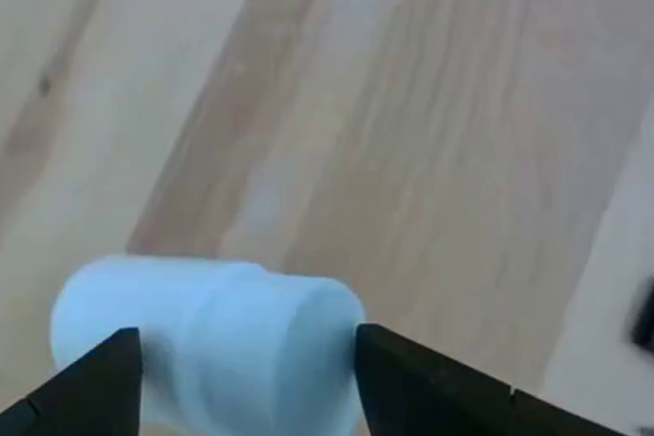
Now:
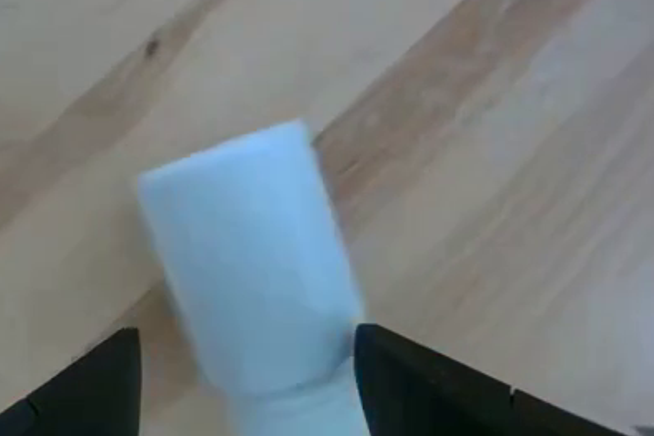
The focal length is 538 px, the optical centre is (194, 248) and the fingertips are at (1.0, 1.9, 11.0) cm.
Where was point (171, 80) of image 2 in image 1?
[67, 111]
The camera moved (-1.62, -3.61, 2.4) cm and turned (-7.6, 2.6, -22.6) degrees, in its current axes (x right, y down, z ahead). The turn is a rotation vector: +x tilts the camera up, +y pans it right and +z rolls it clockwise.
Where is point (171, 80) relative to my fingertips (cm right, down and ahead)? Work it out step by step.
Match in image 1: (67, 111)
Lens distortion: small
With the camera's turn undone = (67, 111) rotated by (7.6, -2.6, 22.6) degrees = (115, -15)
Shift in y = -15 - 80 = -95 px
Pixels from centre = -15 - 248 = -263 px
Depth = (focal length × move down - pixels from centre × move ahead) / shift = (538 × (-3.61) - (-263) × 2.4) / (-95) = (-1942.18 - (-631.2)) / (-95) = -1310.98 / (-95) = 13.8 cm
Right of the camera = (x - centre x) × depth / focal length = (171 - 194) × 13.8 / 538 = -0.6 cm
Down from the camera = (y - centre y) × depth / focal length = (80 - 248) × 13.8 / 538 = -4.3 cm
Offset = (right, down, depth) - fingertips = (-0.6, -4.3, 13.8) - (1.0, 1.9, 11.0) = (-1.6, -6.2, 2.8) cm
Would the fingertips close on that exact spot? no
